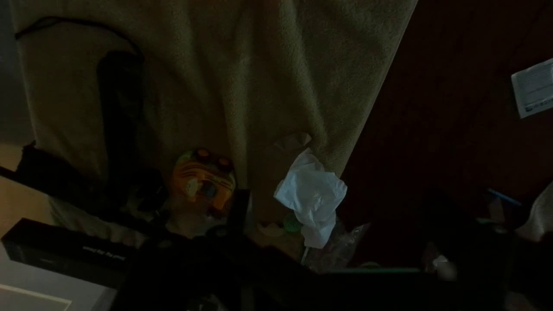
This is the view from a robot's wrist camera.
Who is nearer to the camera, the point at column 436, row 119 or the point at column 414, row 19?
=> the point at column 414, row 19
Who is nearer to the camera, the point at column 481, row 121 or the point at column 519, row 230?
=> the point at column 481, row 121
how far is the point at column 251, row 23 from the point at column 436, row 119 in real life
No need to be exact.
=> 325 millimeters
